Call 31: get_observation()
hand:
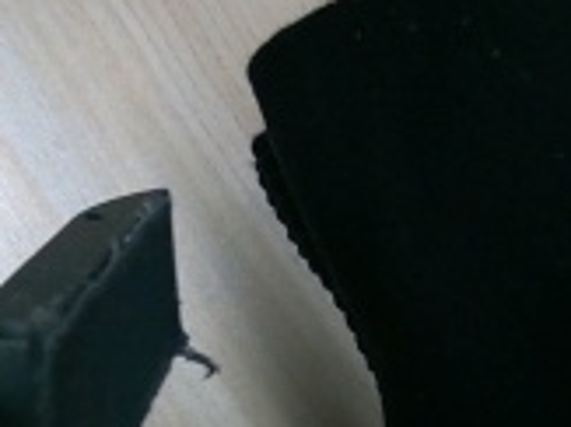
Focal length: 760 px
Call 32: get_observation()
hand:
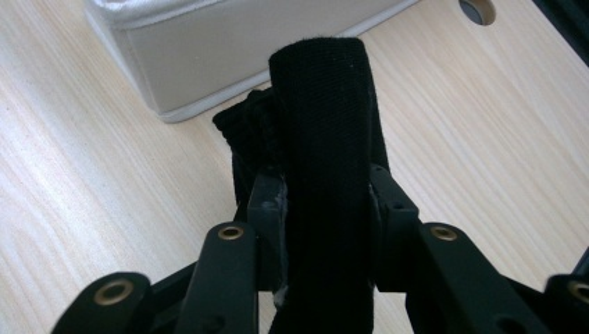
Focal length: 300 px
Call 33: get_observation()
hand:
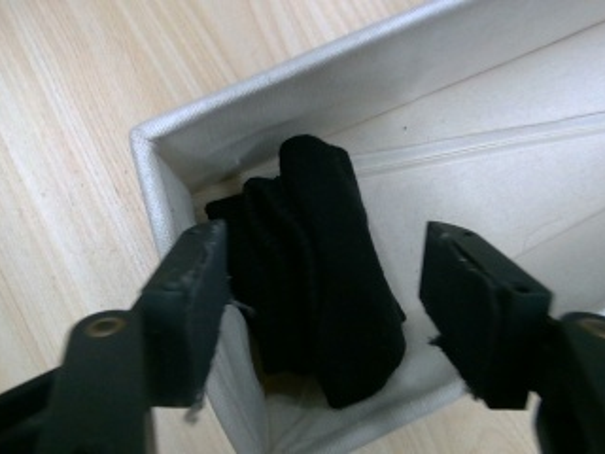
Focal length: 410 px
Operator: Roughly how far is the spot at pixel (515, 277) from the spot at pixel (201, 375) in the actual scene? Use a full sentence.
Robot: A string stretched from the spot at pixel (515, 277) to the spot at pixel (201, 375) would measure 2.3 inches.
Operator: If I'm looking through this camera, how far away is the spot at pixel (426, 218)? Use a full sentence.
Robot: Looking through the camera, the spot at pixel (426, 218) is about 8.5 inches away.
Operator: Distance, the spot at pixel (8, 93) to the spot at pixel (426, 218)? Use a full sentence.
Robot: The estimated distance from the spot at pixel (426, 218) to the spot at pixel (8, 93) is 8.7 inches.
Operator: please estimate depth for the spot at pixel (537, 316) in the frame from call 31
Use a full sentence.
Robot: Relative to the camera, the spot at pixel (537, 316) in the frame from call 31 sits at a depth of 4.6 inches.
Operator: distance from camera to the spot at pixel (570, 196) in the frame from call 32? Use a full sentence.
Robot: The distance from the camera to the spot at pixel (570, 196) in the frame from call 32 is 11.7 inches.
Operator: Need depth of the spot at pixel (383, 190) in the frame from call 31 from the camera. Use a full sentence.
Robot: The estimated depth of the spot at pixel (383, 190) in the frame from call 31 from the camera is 5.2 inches.
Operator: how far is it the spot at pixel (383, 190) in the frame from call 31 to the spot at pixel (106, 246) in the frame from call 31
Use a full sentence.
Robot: In the real scene, the spot at pixel (383, 190) in the frame from call 31 and the spot at pixel (106, 246) in the frame from call 31 are separated by 2.5 inches, point to point.
